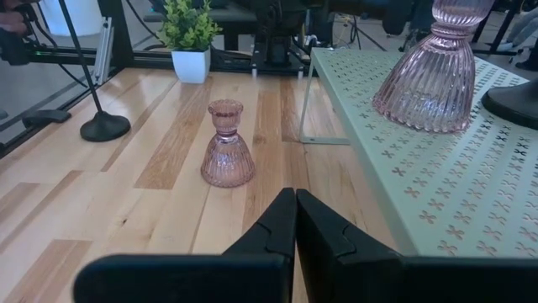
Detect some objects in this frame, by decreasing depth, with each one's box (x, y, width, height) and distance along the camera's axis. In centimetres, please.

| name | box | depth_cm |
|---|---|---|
| green potted plant | [158, 0, 63, 83] | 50.9 |
| black round stand base | [80, 112, 51, 30] | 39.3 |
| pink glass vase | [201, 99, 54, 89] | 32.2 |
| black round stand base | [482, 80, 56, 50] | 20.3 |
| pink glass vase | [373, 0, 121, 133] | 18.3 |

